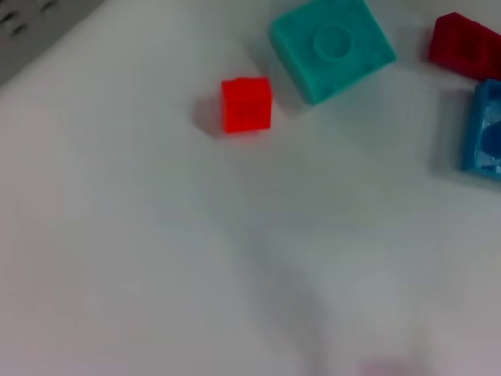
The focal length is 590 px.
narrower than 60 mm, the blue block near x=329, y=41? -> Yes
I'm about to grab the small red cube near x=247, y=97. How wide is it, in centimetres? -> 1.6 cm
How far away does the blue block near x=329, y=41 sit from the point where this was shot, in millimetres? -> 200 mm
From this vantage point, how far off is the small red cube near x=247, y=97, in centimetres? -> 18.8 cm
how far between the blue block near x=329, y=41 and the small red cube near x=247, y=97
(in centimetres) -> 3.6 cm
